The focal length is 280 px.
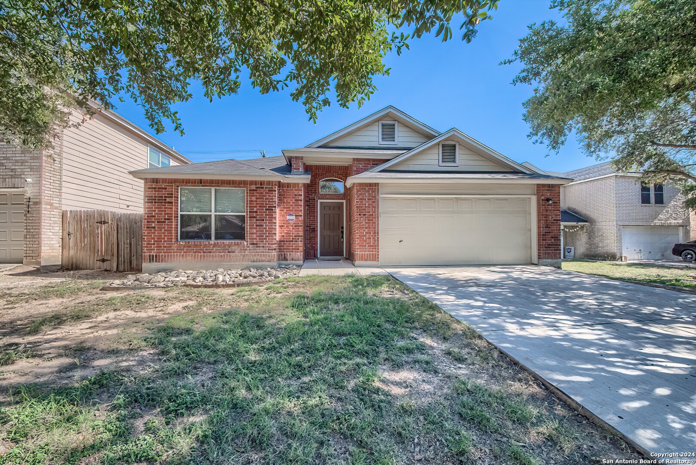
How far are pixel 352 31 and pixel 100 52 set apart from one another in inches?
168

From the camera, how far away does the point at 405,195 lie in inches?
380

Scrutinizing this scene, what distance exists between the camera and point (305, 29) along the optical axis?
4.21 metres

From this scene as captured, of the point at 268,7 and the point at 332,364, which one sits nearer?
the point at 332,364

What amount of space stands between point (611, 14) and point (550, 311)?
20.5ft

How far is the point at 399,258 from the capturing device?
9812 mm

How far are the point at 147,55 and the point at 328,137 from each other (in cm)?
687

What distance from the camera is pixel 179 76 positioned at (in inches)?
221

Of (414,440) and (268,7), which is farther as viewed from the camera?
(268,7)

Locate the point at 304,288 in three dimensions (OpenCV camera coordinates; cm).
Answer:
(-98, 126, 632)

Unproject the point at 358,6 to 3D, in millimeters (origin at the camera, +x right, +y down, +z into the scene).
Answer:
(151, -3377, 4203)

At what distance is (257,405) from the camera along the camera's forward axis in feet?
7.19

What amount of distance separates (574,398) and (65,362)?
15.9ft

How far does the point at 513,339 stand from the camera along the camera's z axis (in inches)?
139

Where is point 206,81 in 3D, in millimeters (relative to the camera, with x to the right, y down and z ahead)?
(-2786, -2972, 5531)

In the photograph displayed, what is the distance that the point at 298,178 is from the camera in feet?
31.7

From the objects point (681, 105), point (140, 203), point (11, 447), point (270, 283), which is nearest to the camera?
point (11, 447)

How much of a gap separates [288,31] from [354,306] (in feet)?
15.1

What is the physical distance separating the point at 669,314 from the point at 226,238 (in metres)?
10.3

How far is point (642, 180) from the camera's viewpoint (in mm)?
11312

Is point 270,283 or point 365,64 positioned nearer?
point 365,64

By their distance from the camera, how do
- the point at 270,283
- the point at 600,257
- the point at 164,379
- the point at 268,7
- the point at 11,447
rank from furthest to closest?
the point at 600,257
the point at 270,283
the point at 268,7
the point at 164,379
the point at 11,447

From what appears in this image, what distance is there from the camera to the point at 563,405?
229 centimetres
